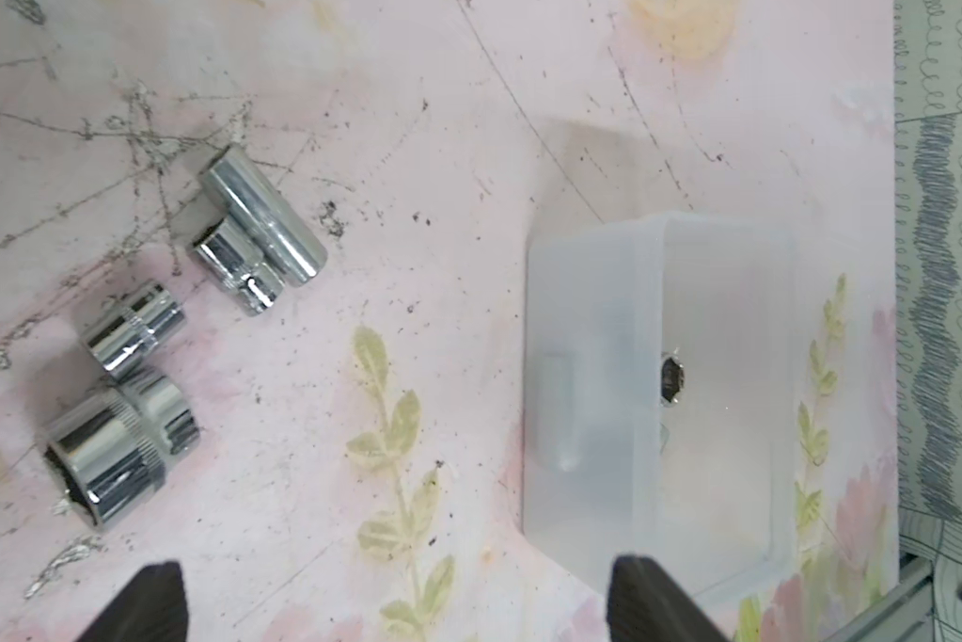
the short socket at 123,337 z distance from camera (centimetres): 17.7
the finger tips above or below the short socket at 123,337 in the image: below
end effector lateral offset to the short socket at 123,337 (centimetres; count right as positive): -7.6
